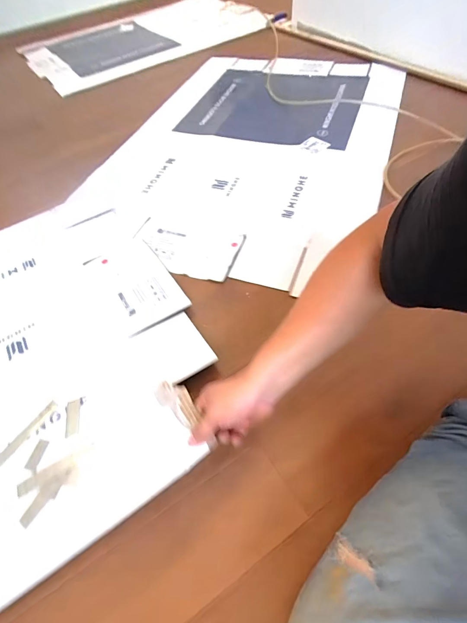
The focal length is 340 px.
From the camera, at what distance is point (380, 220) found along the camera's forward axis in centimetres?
38.5

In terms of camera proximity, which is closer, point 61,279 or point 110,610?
point 110,610

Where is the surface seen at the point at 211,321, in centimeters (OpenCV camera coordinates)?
(-4.4, 2.0, 68.2)

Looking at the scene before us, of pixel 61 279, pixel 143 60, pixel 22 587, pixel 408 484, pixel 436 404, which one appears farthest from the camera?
pixel 143 60

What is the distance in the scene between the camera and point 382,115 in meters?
1.049

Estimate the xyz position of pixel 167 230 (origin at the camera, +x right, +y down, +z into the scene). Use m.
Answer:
(-0.165, -0.203, 0.852)

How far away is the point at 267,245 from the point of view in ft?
2.633

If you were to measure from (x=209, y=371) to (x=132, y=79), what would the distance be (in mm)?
1448

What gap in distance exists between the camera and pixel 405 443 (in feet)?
1.714

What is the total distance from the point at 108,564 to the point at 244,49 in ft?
6.476

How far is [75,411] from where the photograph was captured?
0.564 meters

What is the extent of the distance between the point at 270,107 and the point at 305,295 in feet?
3.721

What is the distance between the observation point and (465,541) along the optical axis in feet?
1.057

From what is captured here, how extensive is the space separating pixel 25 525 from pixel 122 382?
0.230 m

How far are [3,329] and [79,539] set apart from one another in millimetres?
464

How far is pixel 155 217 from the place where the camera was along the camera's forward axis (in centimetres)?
88.0

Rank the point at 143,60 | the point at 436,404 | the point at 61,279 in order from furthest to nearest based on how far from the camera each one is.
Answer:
the point at 143,60 > the point at 61,279 > the point at 436,404

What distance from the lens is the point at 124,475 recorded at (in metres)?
0.473

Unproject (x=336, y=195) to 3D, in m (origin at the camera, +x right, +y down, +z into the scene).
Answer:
(0.277, -0.312, 0.913)

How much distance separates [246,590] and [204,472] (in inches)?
5.98

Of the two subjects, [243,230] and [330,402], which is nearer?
[330,402]

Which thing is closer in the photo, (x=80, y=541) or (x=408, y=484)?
(x=408, y=484)

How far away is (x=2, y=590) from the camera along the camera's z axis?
429 mm
